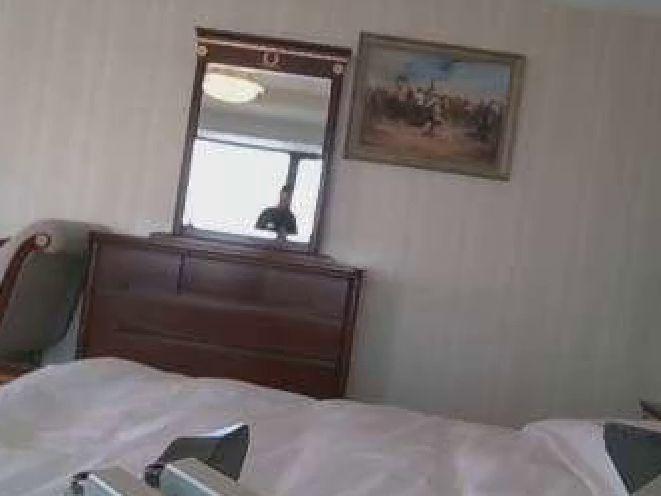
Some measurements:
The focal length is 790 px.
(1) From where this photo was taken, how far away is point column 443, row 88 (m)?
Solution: Roughly 3.570 m from the viewpoint.
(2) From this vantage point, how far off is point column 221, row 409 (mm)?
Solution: About 1442 mm.
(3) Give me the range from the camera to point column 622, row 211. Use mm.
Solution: It's 3524 mm away.
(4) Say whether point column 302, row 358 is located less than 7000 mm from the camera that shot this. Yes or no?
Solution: Yes.
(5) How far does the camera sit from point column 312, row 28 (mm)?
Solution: I'd say 3613 mm.
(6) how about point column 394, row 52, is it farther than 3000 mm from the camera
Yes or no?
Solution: Yes.
